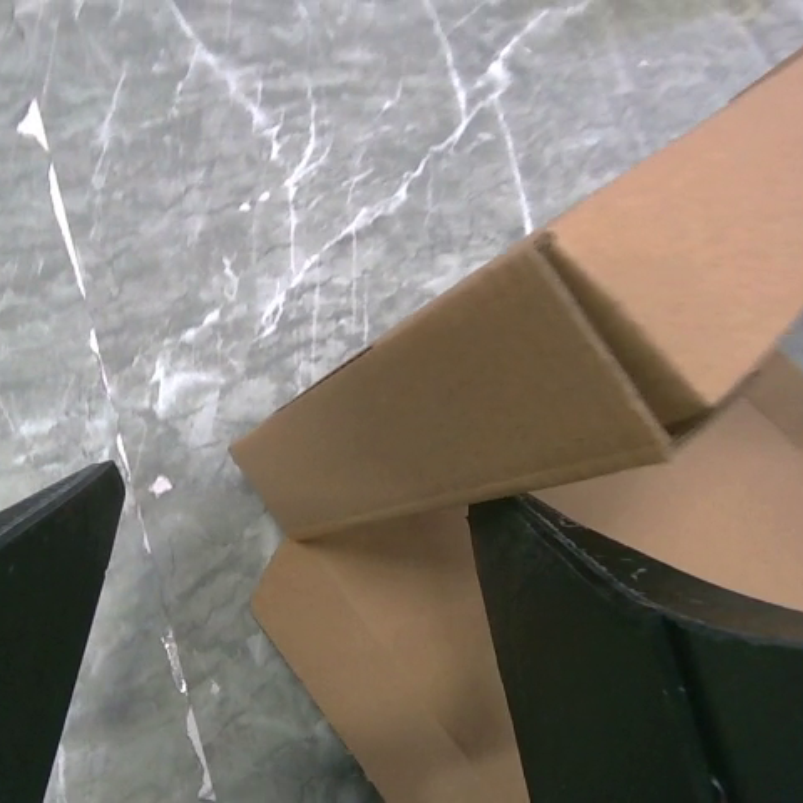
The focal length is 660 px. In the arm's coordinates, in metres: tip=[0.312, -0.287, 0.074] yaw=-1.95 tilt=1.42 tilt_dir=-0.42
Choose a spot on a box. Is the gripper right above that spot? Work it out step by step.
Box: pixel (599, 372)
Spot straight below the gripper: (253, 559)
Error right in the picture: about 0.024 m
Error up in the picture: about -0.016 m, after correcting for the viewing angle (in raw pixels, the point is above the landing spot)
Picture right, in the arm's axes = (cos(yaw), sin(yaw)) = (cos(-1.95), sin(-1.95)) = (-0.370, -0.929)
Picture up, in the arm's axes = (-sin(yaw), cos(yaw)) = (0.929, -0.370)
Move = error right * picture right + error up * picture up = 0.024 * (-0.370, -0.929) + (-0.016) * (0.929, -0.370) = (-0.024, -0.016) m
Goal = tip + move = (0.312, -0.287) + (-0.024, -0.016) = (0.288, -0.303) m
Distance to move = sqrt((-0.024)^2 + (-0.016)^2) = 0.029 m
Lined up (within 0.02 m)? 0.029 >= 0.02, so no
